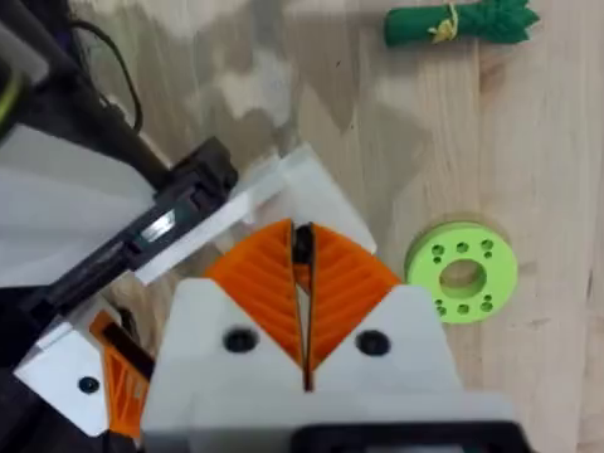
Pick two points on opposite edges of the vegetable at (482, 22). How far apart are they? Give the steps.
Actual size ≈ 10.0 cm
Edges: (384, 24), (537, 21)
Apparent size = sqrt((537 - 384)^2 + (24 - 21)^2) = 153 px
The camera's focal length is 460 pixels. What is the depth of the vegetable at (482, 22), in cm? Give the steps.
Distance from the camera = focal length * actual size / apparent size = 460 * 10.0 / 153 = 30.1 cm
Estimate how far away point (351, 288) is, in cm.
16.3
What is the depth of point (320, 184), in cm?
18.8
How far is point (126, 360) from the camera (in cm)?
22.7
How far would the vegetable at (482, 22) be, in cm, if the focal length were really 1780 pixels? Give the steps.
Distance from the camera = focal length * actual size / apparent size = 1780 * 10.0 / 153 = 116.3 cm
